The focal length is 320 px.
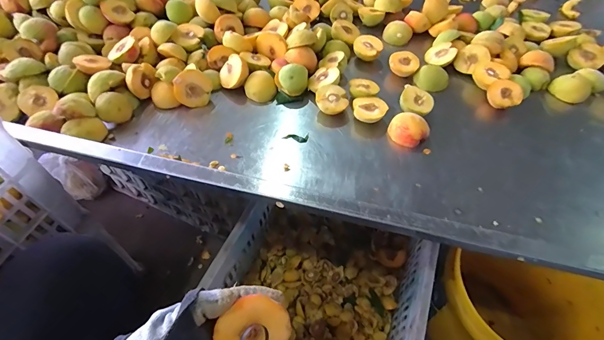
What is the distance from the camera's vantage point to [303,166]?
0.544 m

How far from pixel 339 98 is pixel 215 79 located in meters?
0.262

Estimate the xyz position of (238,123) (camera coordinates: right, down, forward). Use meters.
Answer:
(-0.121, -0.088, 0.612)

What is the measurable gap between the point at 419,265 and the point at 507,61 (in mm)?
472

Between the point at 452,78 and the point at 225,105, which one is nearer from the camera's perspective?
the point at 225,105

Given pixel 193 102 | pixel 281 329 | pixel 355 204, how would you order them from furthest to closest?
pixel 193 102 → pixel 355 204 → pixel 281 329

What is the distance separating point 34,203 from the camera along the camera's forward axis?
0.493 meters

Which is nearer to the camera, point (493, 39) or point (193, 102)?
point (193, 102)

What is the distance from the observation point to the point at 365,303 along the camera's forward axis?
0.671 m

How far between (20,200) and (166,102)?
275 millimetres

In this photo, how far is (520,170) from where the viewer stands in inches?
21.29

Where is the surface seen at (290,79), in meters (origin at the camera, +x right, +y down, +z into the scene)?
(-0.022, -0.174, 0.623)

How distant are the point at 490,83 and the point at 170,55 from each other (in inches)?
25.77

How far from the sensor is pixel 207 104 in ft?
2.112

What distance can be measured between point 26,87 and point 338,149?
0.595 metres

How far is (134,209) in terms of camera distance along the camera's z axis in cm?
94.8

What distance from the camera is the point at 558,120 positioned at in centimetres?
62.6

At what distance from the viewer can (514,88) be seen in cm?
62.4

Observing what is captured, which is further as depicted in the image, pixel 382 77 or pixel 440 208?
pixel 382 77

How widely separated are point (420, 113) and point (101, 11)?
0.708 m

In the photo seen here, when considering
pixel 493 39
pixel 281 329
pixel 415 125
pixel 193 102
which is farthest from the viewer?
pixel 493 39

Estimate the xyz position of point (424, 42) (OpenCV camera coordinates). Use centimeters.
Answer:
(30.8, -31.8, 80.9)

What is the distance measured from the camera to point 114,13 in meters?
0.721
